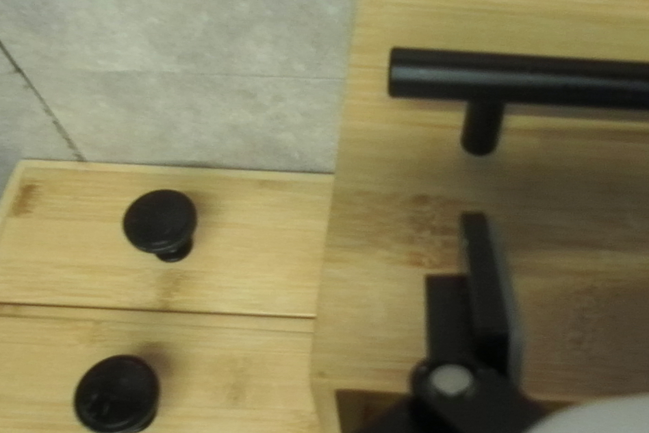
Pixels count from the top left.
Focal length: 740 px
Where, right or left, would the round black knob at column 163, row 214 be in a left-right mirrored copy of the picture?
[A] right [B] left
A
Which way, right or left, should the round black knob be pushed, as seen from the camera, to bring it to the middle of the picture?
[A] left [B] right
B
